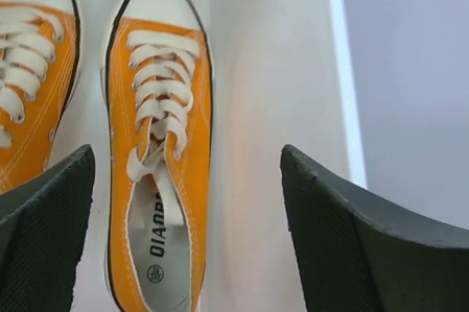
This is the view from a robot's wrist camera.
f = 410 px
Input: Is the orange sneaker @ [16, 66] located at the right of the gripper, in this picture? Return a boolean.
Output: false
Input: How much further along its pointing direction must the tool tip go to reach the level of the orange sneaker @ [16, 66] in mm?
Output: 99 millimeters
